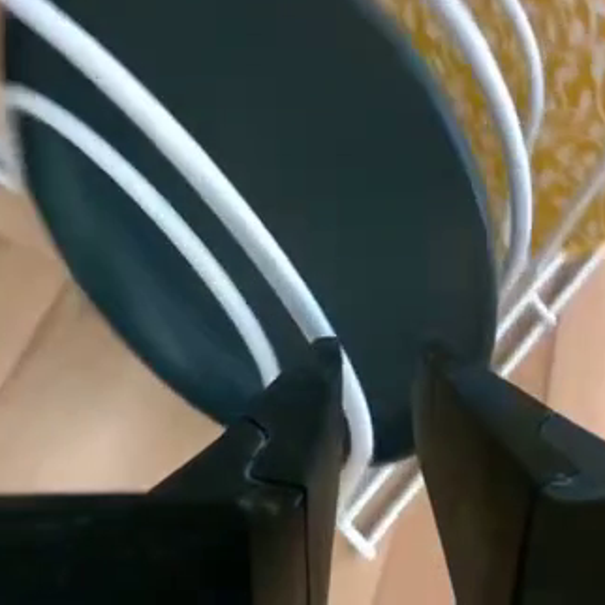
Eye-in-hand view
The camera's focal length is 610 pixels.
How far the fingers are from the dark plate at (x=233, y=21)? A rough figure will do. 9 centimeters.
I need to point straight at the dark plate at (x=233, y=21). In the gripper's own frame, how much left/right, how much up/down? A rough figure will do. 4 centimeters to the left, then 6 centimeters up.
